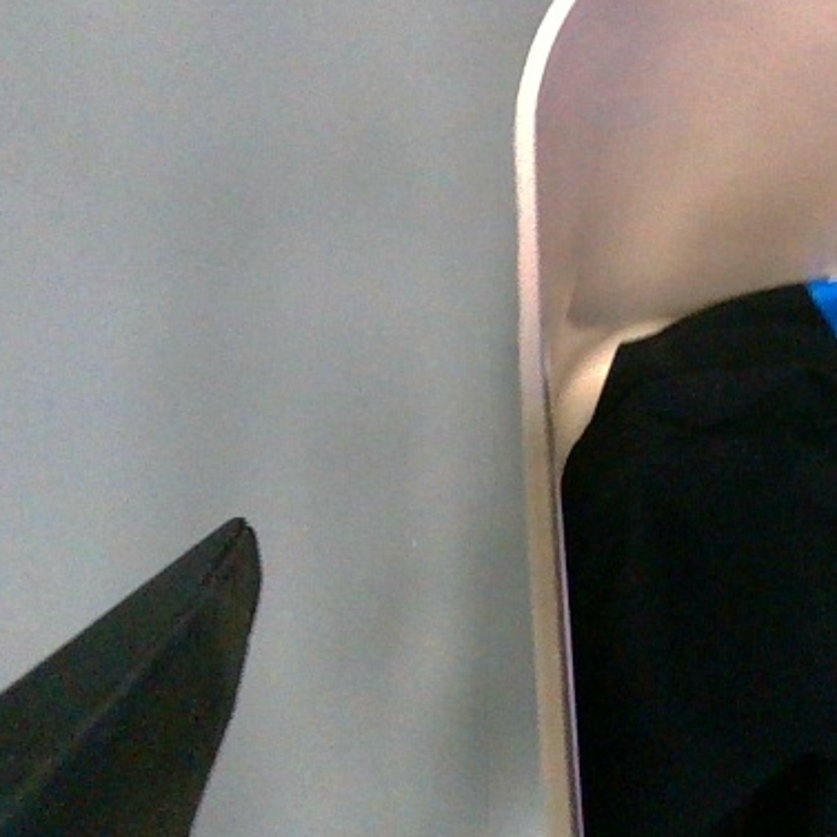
Give the depth of the garment near (800, 582) relative to the camera. (Unit: centimeters) A rough figure will do. Spell it out.
Answer: thirty centimetres
Please give the horizontal and the vertical move that line up the jaws with the garment near (800, 582). (Unit: centimeters) A rough figure will do. Spell it out.
Answer: right by nine centimetres, down by fourteen centimetres
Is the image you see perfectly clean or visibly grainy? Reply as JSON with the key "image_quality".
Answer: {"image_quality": "visibly grainy"}
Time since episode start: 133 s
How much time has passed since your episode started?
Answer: 133 s
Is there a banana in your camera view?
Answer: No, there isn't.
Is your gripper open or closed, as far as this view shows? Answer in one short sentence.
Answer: I can't tell for sure, as only one dark pointed finger is clearly visible.
